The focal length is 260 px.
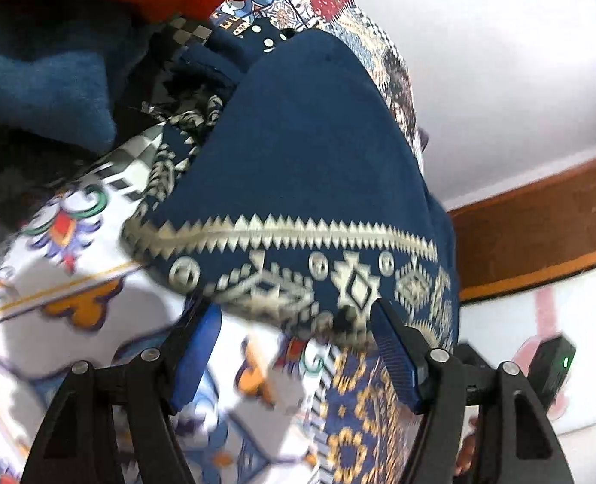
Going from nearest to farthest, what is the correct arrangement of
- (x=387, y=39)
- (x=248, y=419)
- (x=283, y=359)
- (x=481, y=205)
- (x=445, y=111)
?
(x=248, y=419), (x=283, y=359), (x=387, y=39), (x=445, y=111), (x=481, y=205)

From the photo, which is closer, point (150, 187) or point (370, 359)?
point (150, 187)

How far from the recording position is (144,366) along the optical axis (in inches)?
2.43

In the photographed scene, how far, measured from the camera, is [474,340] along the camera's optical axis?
37.58 inches

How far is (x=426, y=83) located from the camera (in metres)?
1.122

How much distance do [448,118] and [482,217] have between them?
87.7 centimetres

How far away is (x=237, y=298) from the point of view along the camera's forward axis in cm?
9.8

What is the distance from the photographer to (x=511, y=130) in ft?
3.904

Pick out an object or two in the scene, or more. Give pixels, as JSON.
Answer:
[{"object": "wooden floor", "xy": [545, 225]}]

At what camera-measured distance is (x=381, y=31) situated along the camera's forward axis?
1.599 ft

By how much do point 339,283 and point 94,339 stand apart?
106 millimetres

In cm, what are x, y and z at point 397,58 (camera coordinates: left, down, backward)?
(-24.5, -44.6, -49.6)

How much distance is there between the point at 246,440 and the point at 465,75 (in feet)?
5.344

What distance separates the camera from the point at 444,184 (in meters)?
1.815

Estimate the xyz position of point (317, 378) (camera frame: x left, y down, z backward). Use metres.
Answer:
(-0.010, 0.072, -0.126)

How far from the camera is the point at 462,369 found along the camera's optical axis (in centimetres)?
6.3

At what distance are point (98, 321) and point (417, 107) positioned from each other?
1647 millimetres
